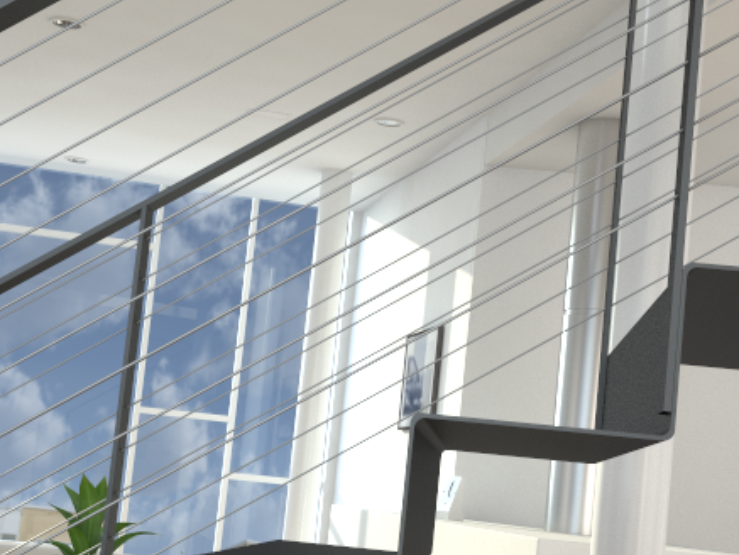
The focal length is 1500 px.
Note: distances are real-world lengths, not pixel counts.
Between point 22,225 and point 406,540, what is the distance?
262 inches

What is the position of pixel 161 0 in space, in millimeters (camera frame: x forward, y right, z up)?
(4855, -666, 886)

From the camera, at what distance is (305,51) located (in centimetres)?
525

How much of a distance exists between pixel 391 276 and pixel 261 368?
117cm

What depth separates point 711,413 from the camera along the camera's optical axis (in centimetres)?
559

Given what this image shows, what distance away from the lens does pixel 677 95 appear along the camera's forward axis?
10.0 feet

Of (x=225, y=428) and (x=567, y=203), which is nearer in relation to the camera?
(x=567, y=203)

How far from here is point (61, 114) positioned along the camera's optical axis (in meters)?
6.59

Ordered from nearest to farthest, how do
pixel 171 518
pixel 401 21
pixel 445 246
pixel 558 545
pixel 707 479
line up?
pixel 558 545
pixel 401 21
pixel 707 479
pixel 445 246
pixel 171 518

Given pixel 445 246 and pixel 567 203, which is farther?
pixel 445 246

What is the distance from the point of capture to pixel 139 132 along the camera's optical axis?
679 cm

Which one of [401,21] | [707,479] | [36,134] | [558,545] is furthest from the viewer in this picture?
[36,134]

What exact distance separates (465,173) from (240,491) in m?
2.65

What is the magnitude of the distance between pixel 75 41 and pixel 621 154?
349cm

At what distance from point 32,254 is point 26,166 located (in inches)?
18.2

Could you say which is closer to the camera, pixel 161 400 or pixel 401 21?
pixel 401 21

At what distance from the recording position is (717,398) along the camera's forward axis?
18.3 ft

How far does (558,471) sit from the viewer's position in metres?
4.78

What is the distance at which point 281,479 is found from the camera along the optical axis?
793 cm

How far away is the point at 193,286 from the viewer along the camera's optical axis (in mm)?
7985

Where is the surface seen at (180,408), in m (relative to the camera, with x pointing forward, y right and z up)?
(7.90, -0.99, -0.69)

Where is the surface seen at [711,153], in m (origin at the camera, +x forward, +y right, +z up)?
(5.22, 1.19, 0.43)

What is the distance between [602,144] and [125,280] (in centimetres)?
367
